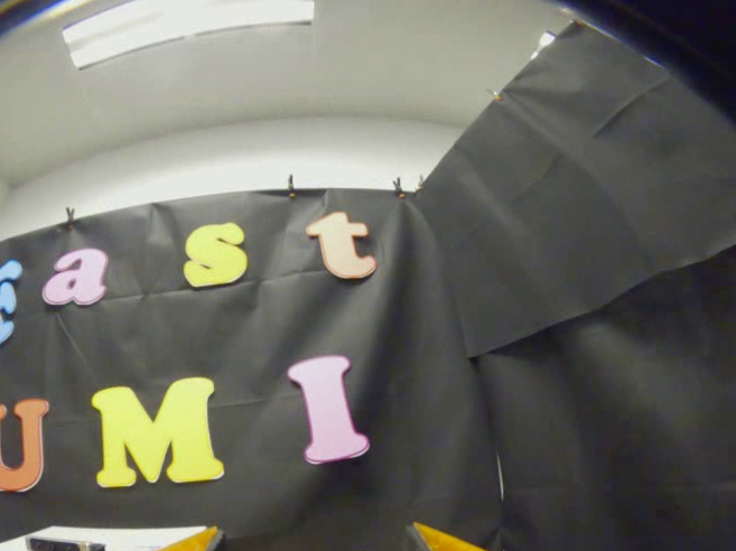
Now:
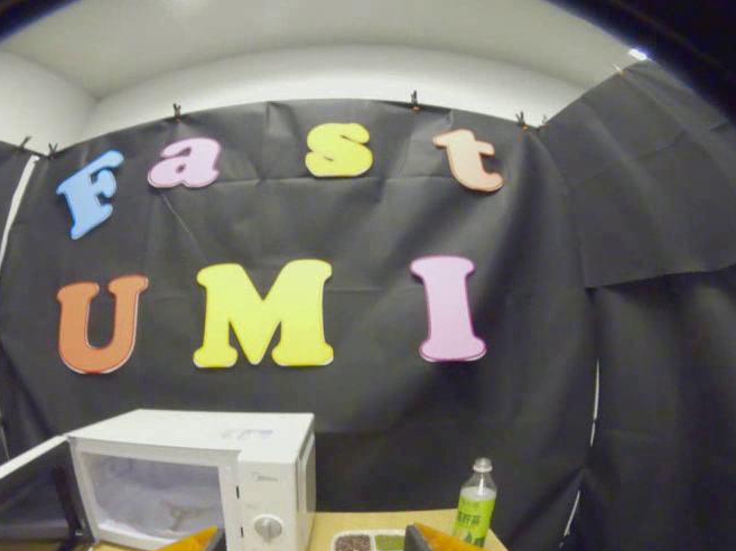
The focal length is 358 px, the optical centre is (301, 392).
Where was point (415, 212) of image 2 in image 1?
[290, 313]
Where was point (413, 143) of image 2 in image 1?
[288, 236]
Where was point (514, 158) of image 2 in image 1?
[389, 233]
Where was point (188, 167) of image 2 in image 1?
[78, 282]
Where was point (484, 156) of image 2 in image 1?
[357, 238]
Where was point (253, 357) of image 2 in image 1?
[150, 476]
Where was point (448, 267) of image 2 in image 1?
[324, 367]
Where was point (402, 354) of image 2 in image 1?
[289, 460]
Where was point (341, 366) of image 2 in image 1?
[232, 478]
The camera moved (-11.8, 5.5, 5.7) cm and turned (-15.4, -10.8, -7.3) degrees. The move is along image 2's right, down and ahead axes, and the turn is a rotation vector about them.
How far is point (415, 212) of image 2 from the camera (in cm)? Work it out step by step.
Same point in image 1: (290, 313)
Lens distortion: too large to triangulate
Depth ≈ 80.0 cm
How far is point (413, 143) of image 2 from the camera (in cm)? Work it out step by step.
Same point in image 1: (288, 236)
Lens distortion: too large to triangulate
Depth ≈ 79.1 cm
